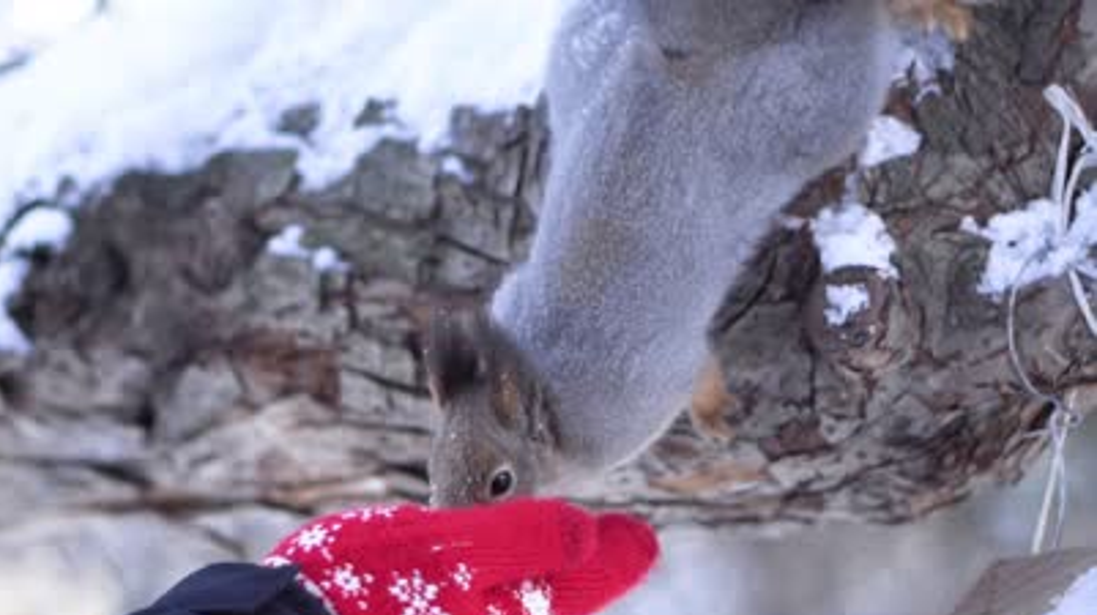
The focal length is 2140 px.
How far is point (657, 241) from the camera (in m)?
1.034
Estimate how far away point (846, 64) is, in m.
1.029
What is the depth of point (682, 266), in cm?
103.7
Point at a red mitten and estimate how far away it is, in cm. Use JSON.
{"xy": [463, 586], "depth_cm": 87.6}
